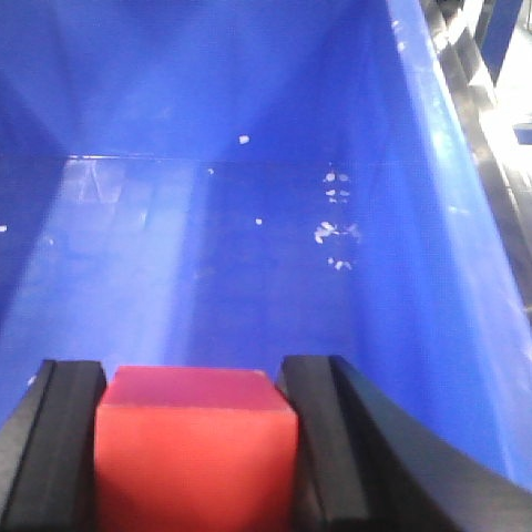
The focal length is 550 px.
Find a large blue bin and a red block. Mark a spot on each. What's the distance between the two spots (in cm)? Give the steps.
Large blue bin: at (233, 183), depth ~ 48.2 cm
Red block: at (196, 443), depth ~ 8.8 cm
Offset in the image plane ~ 9.4 cm
Depth offset = 48.2 - 8.8 = 39.4 cm
Total distance = sqrt(offset in the image plane**2 + depth offset**2) = sqrt(9.4**2 + 39.4**2) = 40.5 cm
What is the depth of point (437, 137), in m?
0.24
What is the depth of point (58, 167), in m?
0.51
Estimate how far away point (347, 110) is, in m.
0.44
